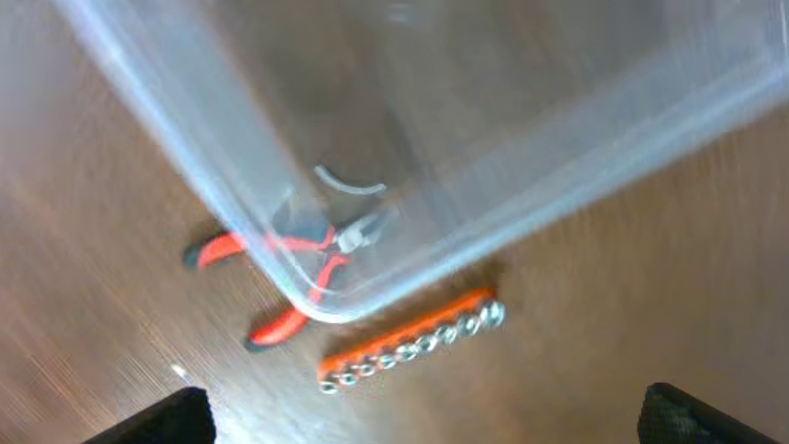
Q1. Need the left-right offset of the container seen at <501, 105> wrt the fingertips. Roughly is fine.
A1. It's 0.04 meters to the right.

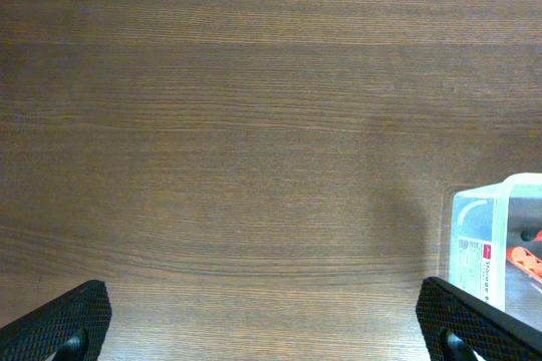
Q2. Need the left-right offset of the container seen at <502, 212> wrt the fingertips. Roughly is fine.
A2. It's 0.19 meters to the right.

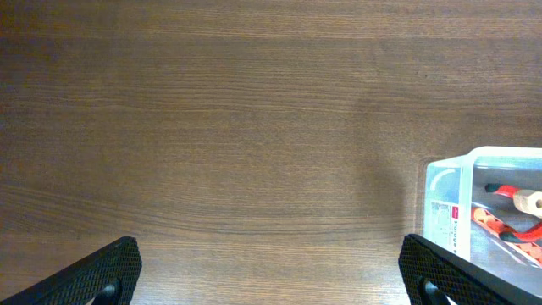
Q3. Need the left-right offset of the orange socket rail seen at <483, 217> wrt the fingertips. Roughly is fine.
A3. It's 0.26 meters to the right.

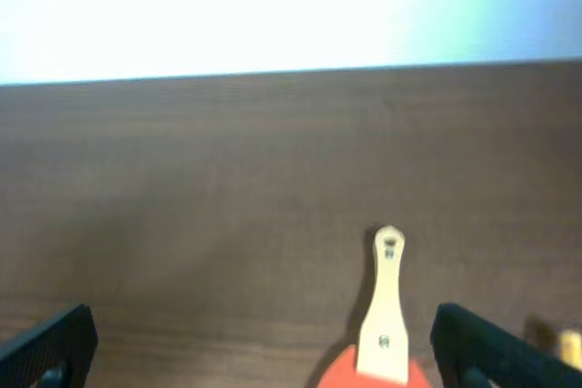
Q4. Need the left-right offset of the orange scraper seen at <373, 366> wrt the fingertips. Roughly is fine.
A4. It's 0.08 meters to the right.

